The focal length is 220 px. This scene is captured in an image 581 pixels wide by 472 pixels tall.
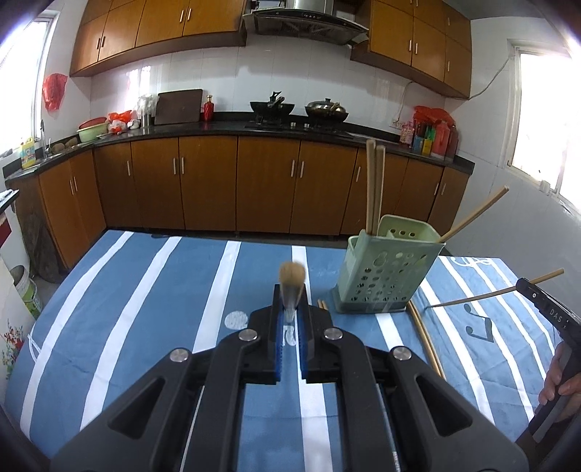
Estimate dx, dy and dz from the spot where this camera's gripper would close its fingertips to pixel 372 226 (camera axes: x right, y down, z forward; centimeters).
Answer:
(9.3, -4.7, 10.9)

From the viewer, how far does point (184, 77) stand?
4.466ft

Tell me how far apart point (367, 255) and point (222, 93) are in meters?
1.836

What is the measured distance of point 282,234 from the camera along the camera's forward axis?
165.3 centimetres

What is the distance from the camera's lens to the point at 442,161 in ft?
4.721

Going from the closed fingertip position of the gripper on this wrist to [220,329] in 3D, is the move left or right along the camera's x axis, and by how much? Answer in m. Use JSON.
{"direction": "left", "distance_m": 0.093}

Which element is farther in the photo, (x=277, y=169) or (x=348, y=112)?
(x=348, y=112)

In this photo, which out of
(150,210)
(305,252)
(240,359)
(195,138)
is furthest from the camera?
(150,210)

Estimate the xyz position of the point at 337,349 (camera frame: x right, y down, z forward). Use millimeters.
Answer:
(16, 37, 65)

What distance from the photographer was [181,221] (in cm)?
146.7

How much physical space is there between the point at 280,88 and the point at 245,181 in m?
0.895

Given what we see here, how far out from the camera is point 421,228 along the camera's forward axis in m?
0.303

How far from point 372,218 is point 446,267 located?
1.313 ft

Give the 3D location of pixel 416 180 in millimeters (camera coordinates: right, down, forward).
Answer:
(961, -431, 1456)

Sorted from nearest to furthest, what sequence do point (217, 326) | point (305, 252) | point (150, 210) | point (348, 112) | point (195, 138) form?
point (217, 326) → point (305, 252) → point (195, 138) → point (150, 210) → point (348, 112)

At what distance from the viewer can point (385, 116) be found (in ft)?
5.541

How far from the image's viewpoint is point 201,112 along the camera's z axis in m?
1.524

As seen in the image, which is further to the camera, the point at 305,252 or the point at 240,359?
the point at 305,252

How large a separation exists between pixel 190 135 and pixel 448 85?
208.0 centimetres

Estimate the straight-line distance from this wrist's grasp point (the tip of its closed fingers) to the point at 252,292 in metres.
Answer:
0.224

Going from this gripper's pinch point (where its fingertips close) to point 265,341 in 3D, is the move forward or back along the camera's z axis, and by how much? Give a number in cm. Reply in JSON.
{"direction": "back", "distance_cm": 5.8}

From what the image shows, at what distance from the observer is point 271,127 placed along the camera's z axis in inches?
51.41

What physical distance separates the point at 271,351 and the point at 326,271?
0.349 m

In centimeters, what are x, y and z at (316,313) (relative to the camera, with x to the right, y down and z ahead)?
(1.1, 3.3, 9.2)

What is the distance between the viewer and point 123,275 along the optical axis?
315 millimetres

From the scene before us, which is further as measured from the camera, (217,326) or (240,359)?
(217,326)

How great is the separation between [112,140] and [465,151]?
2881 millimetres
